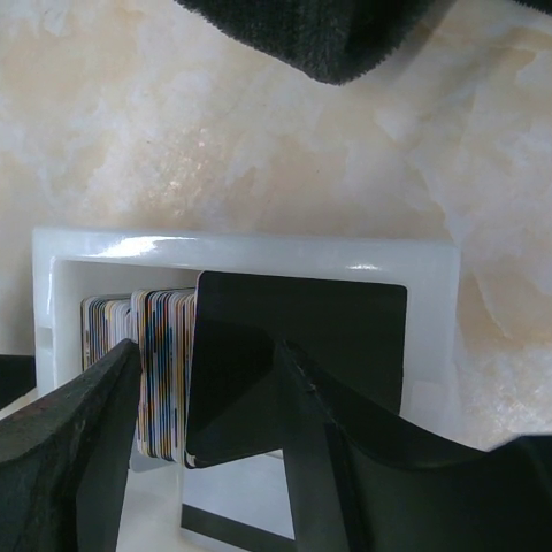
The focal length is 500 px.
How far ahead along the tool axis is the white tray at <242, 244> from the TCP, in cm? 2.0
